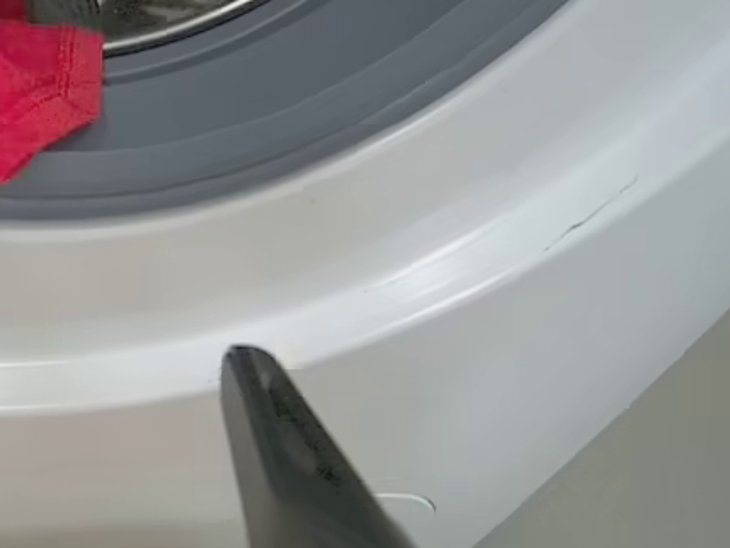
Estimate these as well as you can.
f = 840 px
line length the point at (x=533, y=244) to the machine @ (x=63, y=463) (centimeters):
18.9
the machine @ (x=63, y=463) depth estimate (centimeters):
31.9
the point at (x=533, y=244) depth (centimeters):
31.5
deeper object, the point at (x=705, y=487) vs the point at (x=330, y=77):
point at (x=705, y=487)
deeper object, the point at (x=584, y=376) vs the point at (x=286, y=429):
point at (x=584, y=376)
